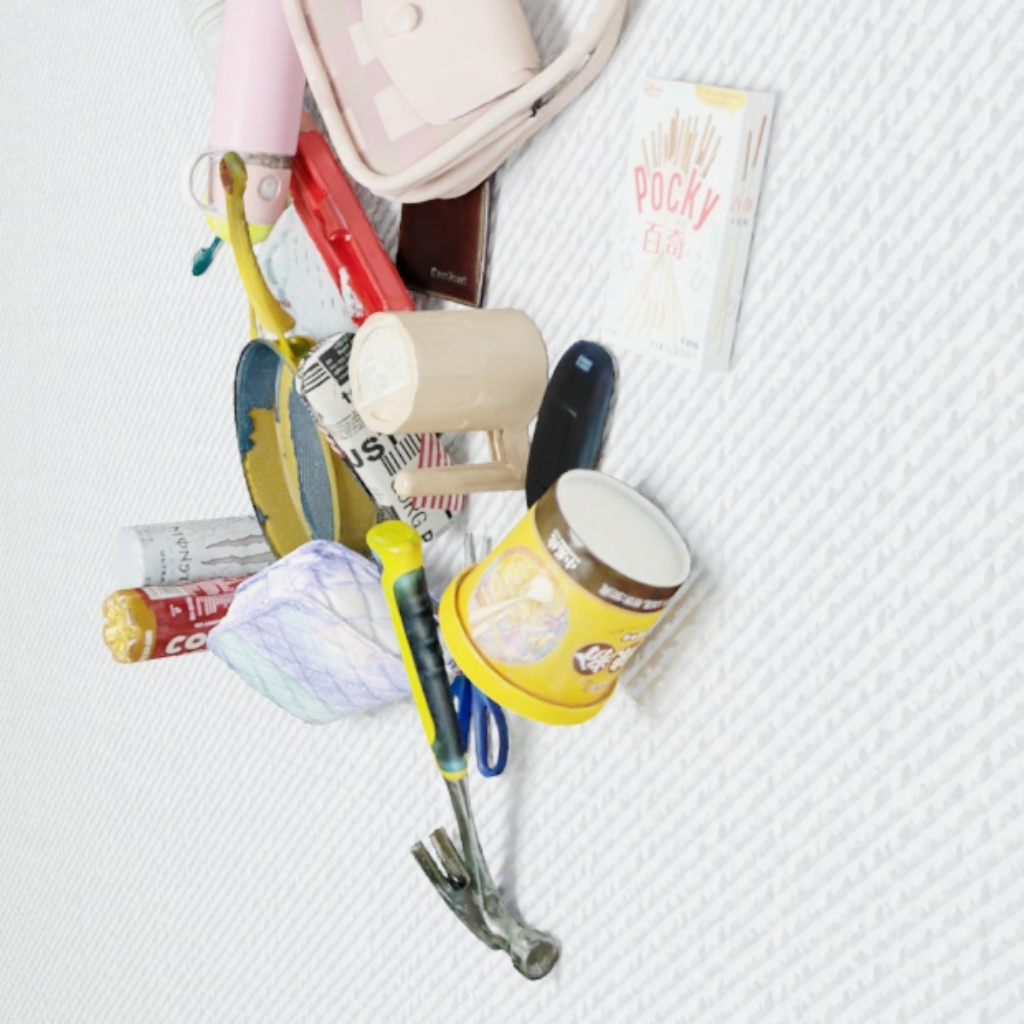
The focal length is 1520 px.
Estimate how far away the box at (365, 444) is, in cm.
103.1
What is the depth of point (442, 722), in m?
0.978
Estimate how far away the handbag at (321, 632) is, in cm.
110.2
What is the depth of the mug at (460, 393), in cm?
98.9
